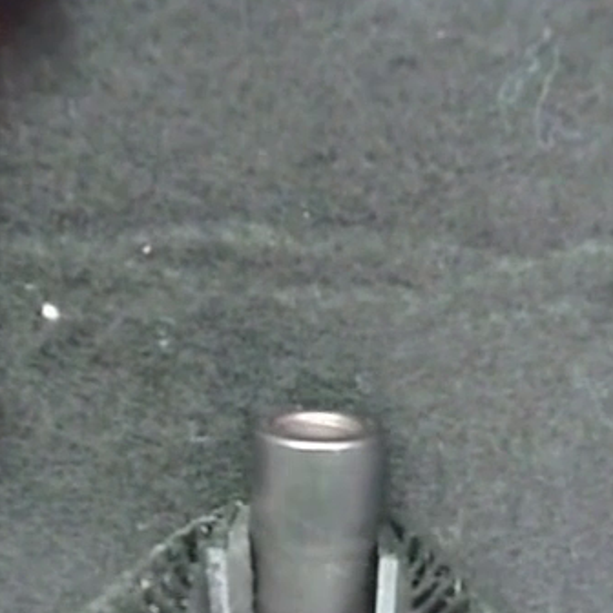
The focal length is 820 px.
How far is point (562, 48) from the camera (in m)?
0.101
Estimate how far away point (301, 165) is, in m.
0.107
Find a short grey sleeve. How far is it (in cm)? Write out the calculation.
Pixel: (318, 511)
Edges: (251, 543), (373, 551)
Apparent span = sqrt((373 - 251)^2 + (551 - 543)^2) = 122 px
Actual span: about 1.7 cm
Distance = focal length * actual span / apparent span = 820 * 1.7 / 122 = 11.4 cm
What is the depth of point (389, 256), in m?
0.110
